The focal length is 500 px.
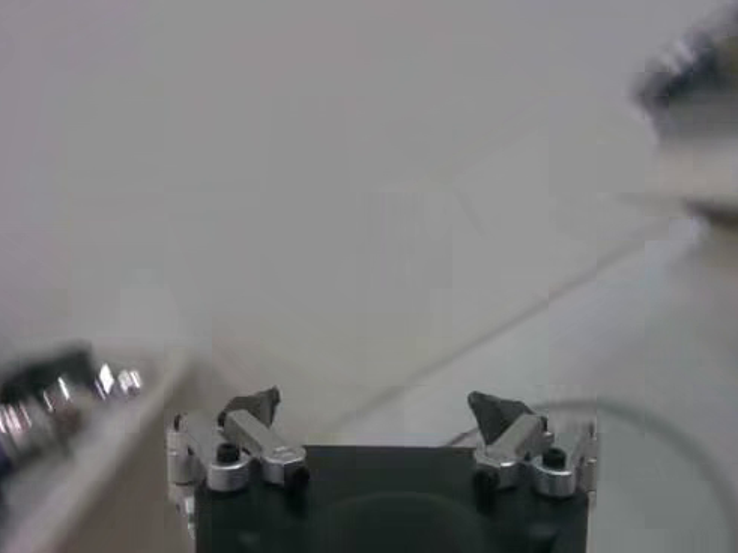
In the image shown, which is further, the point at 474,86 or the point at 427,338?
the point at 427,338

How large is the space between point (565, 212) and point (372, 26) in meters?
0.31

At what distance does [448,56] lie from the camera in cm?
54.6

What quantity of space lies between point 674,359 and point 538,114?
0.989 feet

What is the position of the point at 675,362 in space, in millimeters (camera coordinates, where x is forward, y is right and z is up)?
(412, 254, -72)

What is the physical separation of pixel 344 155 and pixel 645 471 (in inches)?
16.52

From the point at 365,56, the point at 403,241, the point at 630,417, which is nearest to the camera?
the point at 630,417

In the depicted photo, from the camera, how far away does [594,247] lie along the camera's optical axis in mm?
608

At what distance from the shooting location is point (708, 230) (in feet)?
0.94

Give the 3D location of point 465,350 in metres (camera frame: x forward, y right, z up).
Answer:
(0.637, 0.123, -0.095)

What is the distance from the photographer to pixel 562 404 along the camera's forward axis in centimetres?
44.8

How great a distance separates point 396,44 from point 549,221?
0.891 feet

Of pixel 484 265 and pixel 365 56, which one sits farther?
pixel 484 265

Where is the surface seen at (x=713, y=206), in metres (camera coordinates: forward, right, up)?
(0.281, 0.194, 0.039)

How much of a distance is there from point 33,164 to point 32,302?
0.564 ft

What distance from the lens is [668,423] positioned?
0.37 m

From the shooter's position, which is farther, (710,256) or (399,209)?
(399,209)

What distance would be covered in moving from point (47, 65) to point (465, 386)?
0.59 m

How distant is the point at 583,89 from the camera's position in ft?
1.84

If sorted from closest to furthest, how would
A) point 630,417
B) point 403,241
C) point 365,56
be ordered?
point 630,417, point 365,56, point 403,241

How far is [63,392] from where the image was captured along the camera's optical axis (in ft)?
1.85

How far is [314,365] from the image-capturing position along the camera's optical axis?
63.8 centimetres

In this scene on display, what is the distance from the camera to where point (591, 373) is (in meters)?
0.46
